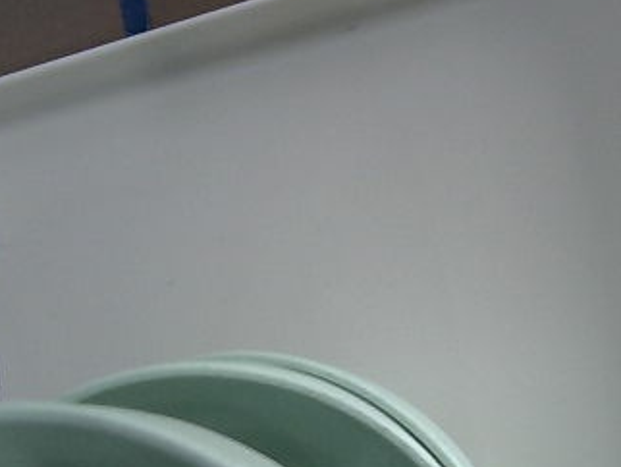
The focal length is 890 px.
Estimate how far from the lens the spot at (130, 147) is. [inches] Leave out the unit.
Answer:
11.6
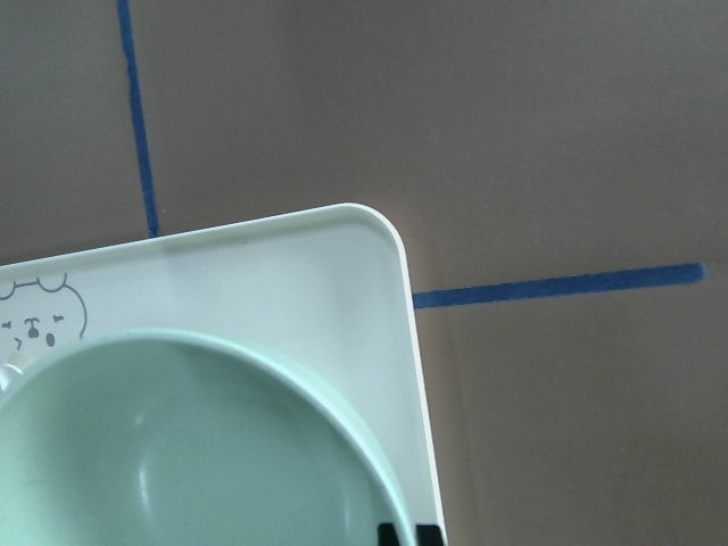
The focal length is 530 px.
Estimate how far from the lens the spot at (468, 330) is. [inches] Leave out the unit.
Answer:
11.6
